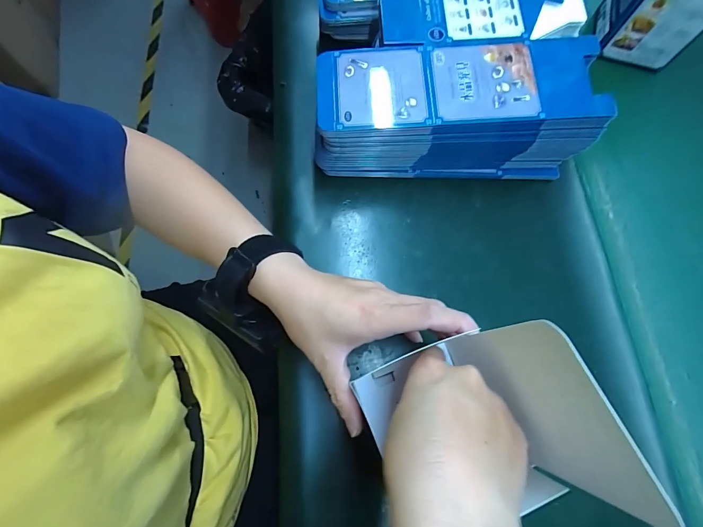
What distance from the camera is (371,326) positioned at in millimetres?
221

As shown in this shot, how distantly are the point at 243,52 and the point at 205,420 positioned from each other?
2.173 ft

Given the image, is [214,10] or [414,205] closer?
[414,205]

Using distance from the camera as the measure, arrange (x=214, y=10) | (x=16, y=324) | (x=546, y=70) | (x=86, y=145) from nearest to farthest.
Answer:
(x=16, y=324) → (x=86, y=145) → (x=546, y=70) → (x=214, y=10)

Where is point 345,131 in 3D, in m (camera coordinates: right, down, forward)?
(-0.005, -0.110, 0.282)

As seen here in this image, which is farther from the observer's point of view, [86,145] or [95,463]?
[86,145]

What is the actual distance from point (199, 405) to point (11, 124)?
25.5 cm

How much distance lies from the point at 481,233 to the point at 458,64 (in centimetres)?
15.3

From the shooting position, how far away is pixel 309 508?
276 millimetres

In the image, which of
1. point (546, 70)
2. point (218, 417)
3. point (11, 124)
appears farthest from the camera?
point (218, 417)

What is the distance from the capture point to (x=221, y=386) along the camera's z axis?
338 millimetres

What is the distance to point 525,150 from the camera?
0.310 m

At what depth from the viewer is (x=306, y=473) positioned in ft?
0.944

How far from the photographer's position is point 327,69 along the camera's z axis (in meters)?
0.298

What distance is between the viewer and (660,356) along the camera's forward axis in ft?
1.016

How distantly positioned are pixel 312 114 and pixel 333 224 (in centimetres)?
13.5

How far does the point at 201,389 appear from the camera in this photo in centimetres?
33.0

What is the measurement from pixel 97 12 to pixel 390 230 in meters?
1.673

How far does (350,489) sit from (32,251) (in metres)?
0.262

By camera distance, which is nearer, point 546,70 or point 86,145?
point 86,145

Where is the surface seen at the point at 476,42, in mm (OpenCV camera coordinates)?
(109, -192, 295)

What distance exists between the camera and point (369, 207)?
34.6 cm

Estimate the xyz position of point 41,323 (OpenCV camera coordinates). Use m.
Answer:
(-0.147, 0.028, 0.161)
